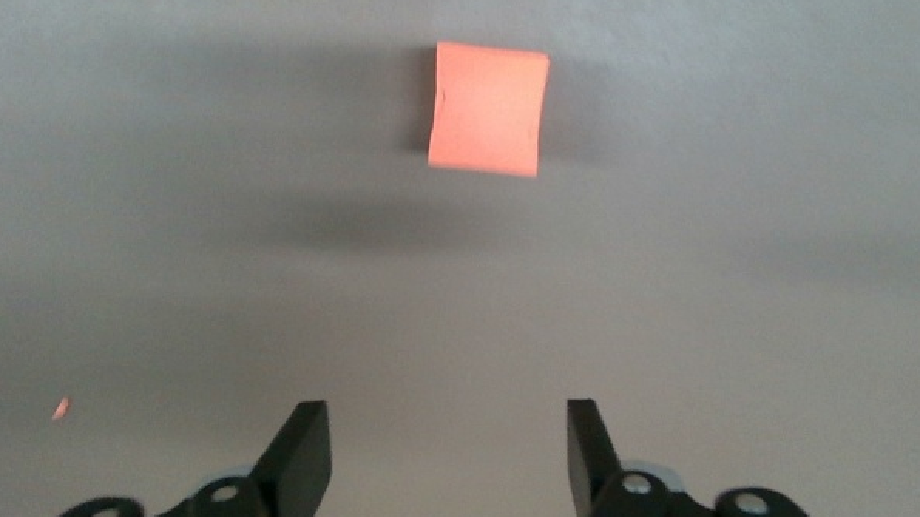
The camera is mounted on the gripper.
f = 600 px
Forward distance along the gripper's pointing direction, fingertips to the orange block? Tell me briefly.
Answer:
17.2 cm in the pointing direction.
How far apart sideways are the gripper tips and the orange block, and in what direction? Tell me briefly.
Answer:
Should be 1.3 cm to the right.
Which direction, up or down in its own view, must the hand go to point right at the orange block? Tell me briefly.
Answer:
Up, in the image.
